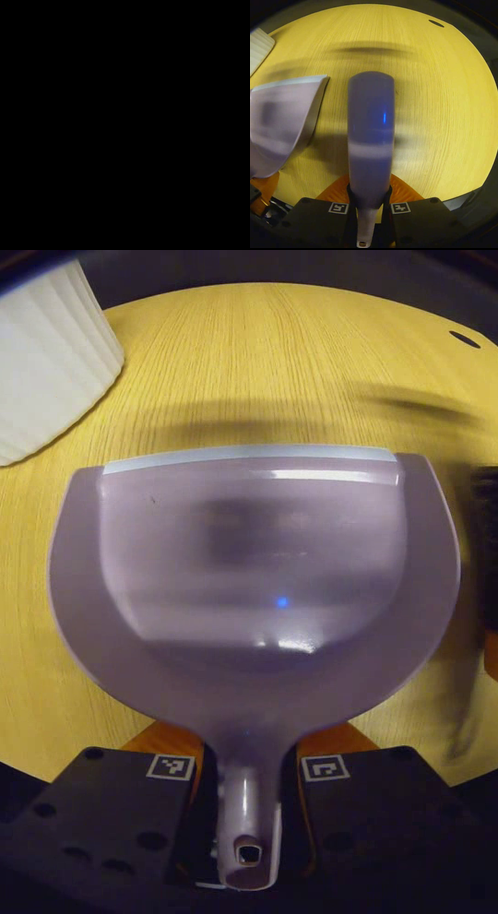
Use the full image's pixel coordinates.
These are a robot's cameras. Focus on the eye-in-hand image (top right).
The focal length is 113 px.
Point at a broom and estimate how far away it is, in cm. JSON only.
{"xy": [371, 134], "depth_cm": 7.5}
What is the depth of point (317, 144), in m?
0.140
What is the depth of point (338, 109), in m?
0.133
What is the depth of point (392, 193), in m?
0.089
